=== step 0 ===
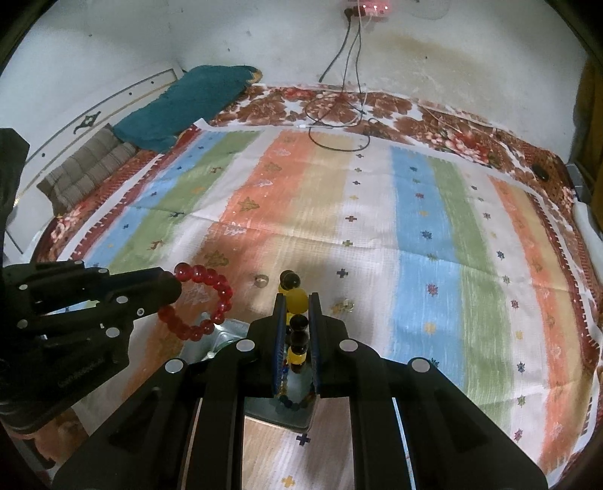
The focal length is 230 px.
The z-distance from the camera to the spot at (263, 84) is 86.3 cm.
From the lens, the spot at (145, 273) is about 12.5 cm away.
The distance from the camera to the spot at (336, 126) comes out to 65.6 cm.
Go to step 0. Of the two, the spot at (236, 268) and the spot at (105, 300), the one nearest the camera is the spot at (105, 300).
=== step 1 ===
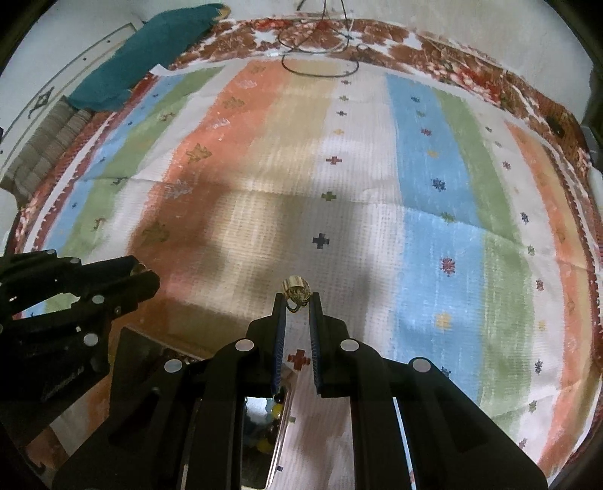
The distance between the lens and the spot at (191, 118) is 33.1 cm.
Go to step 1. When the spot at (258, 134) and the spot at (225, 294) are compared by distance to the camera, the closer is the spot at (225, 294).
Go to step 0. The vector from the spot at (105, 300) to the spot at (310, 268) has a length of 27.7 cm.
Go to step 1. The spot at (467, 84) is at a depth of 40.3 cm.
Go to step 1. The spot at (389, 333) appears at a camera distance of 19.0 cm.
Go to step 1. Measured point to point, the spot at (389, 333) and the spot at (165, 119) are 49.8 cm apart.
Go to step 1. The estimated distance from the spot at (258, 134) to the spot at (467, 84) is 62.3 cm.
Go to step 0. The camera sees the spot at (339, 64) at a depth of 72.1 cm.
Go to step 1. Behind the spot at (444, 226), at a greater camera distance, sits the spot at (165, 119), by 11.5 cm.
